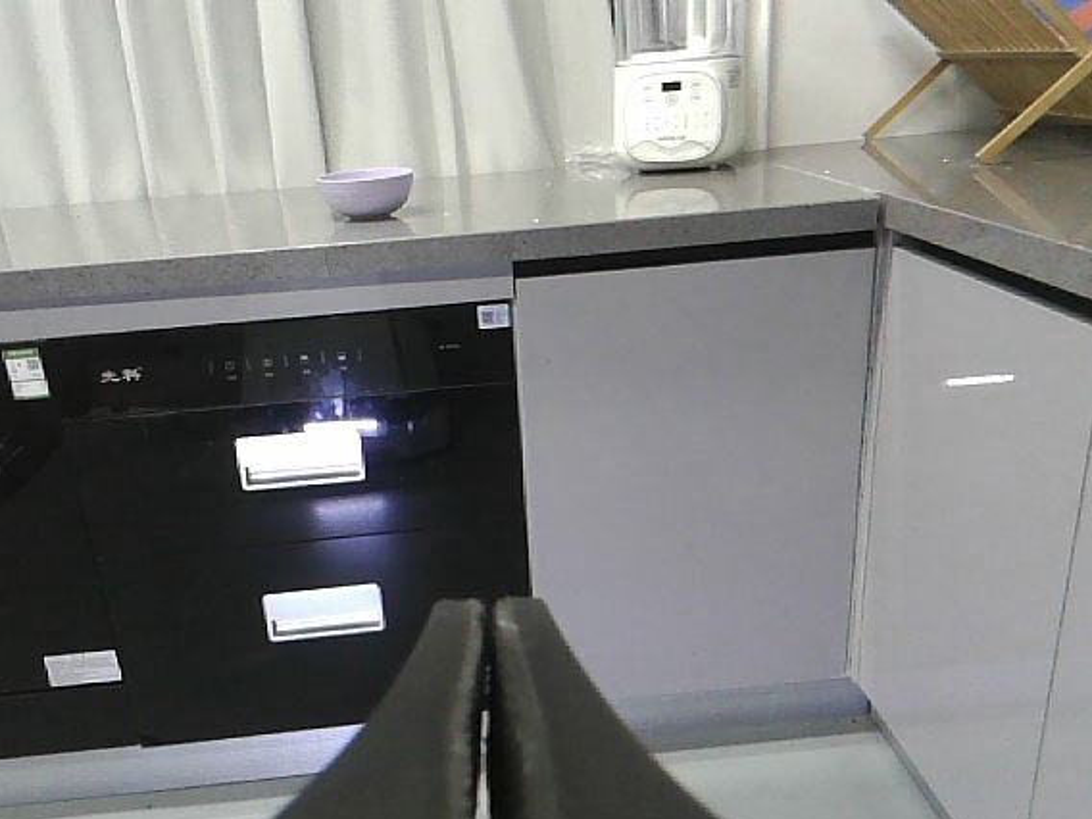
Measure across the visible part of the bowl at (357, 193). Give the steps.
Physical size ≈ 11.5 cm
Edges: (322, 193), (408, 193)
Size in the image = 408 - 322 = 86 px
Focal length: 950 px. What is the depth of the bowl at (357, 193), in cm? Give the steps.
Depth = focal length × physical size / size in the image = 950 × 11.5 / 86 = 127.0 cm
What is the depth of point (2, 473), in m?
1.238
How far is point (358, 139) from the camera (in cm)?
173.5
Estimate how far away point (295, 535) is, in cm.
130.7
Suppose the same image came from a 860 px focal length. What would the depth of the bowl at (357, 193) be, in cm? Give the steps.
Depth = focal length × physical size / size in the image = 860 × 11.5 / 86 = 115.0 cm
